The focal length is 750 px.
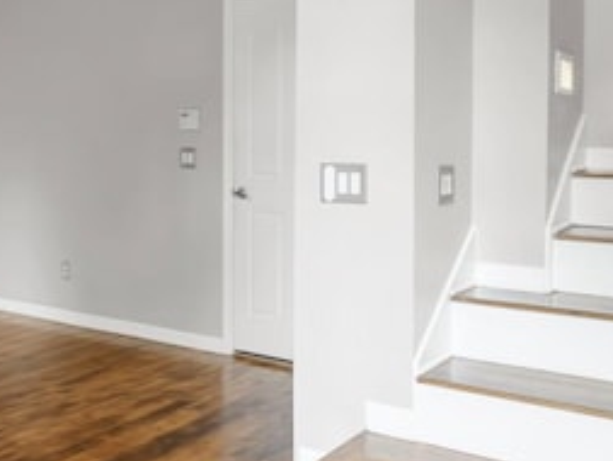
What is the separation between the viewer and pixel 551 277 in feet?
8.31

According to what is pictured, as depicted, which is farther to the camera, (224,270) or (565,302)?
(224,270)

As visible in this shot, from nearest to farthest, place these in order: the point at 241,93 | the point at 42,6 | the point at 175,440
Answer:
the point at 175,440 < the point at 241,93 < the point at 42,6

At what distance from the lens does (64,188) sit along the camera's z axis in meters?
5.48

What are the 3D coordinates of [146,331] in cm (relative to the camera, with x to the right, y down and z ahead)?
(-105, 64, 517)

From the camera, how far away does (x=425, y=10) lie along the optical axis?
222 cm

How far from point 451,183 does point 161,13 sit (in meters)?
3.05

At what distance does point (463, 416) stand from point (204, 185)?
9.74 ft

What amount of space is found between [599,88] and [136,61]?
3137mm

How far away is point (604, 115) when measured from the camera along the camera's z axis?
10.0 ft

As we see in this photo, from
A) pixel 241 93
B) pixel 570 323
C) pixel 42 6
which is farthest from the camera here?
pixel 42 6

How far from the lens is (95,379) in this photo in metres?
4.32

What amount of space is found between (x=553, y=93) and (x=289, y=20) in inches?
83.4

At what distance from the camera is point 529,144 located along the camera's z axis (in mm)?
2564

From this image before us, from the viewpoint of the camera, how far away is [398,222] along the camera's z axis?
89.8 inches

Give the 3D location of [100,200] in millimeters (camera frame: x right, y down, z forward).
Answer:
(-1419, -231, 5308)

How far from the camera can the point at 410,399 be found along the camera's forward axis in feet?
7.53

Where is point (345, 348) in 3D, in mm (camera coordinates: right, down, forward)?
(129, 363, 2446)

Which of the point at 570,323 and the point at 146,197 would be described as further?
the point at 146,197

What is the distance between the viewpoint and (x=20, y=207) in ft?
18.8

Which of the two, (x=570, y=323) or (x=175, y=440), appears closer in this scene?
(x=570, y=323)

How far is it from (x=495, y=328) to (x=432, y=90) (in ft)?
2.53

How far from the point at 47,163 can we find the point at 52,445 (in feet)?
8.71
